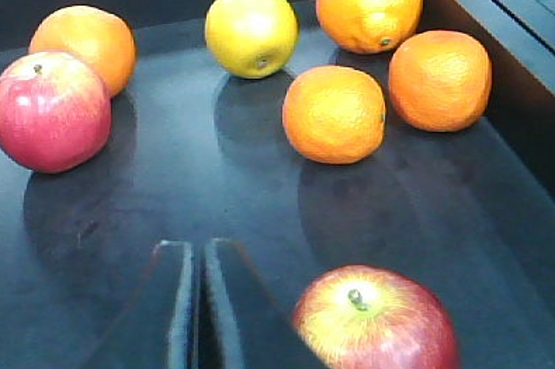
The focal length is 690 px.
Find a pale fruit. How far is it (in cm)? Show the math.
Location: (249, 21)
Edges: (205, 31), (297, 31)
Span in the image = 297 - 205 = 92 px
Actual span ~ 8.1 cm
Depth = focal length * actual span / span in the image = 690 * 8.1 / 92 = 60.8 cm
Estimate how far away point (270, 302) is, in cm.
9.3
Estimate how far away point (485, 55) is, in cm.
50.9
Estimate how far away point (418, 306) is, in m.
0.310
